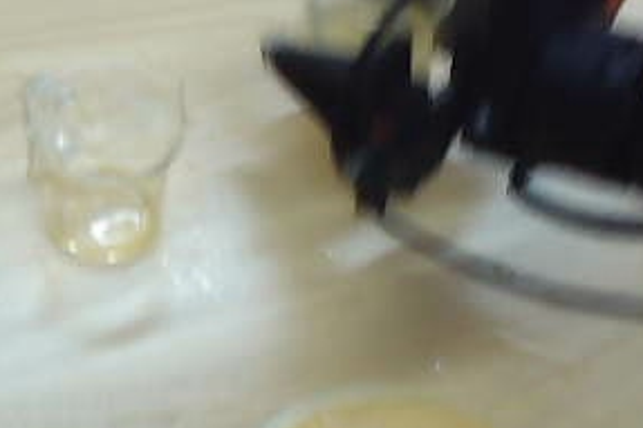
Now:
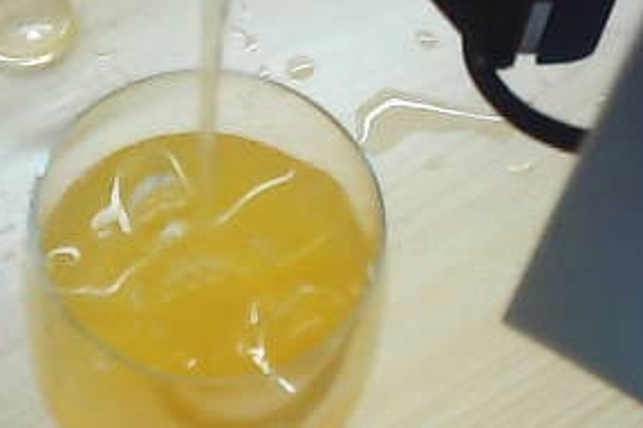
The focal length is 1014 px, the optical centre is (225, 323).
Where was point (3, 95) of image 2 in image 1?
[74, 288]
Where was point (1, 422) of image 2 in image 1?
out of view
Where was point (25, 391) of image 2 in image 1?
out of view
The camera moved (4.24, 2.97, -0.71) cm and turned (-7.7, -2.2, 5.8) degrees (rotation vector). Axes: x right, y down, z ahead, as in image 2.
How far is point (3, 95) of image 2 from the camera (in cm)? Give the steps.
Same point in image 1: (74, 288)
Lens distortion: small
Corrected for the turn = (74, 288) rotated by (7.7, 2.2, -5.8) degrees = (102, 165)
Parallax in x = 102 − 3 = 99 px
Pixels from centre = 102 − 225 = -123 px
Depth = (focal length × move right − pixels from centre × move ahead) ÷ parallax = (1014 × 4.24 − (-123) × (-0.71)) ÷ 99 = (4299.36 − 87.33) ÷ 99 = 4212.03 ÷ 99 = 42.5 cm
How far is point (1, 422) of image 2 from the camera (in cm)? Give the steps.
Same point in image 1: out of view, so can't triangulate
Depth ≈ 36.8 cm
